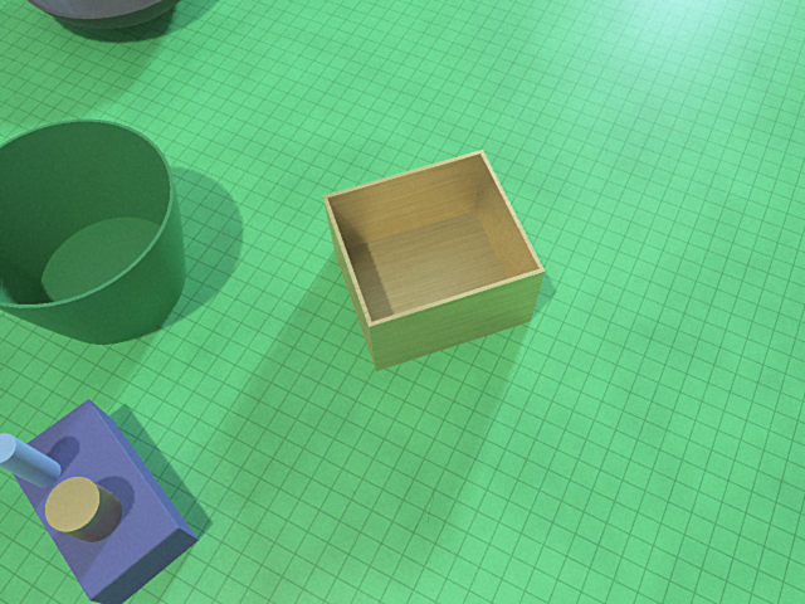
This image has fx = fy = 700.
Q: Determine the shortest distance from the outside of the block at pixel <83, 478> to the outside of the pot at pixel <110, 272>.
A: 3.2 centimeters
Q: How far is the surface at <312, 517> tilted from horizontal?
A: 0°
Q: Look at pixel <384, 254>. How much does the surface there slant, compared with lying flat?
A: 0°
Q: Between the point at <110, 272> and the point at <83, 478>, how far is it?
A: 13.0 centimeters
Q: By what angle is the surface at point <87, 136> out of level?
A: 81°
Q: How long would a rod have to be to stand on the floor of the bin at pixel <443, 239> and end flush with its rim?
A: 4.7 centimeters
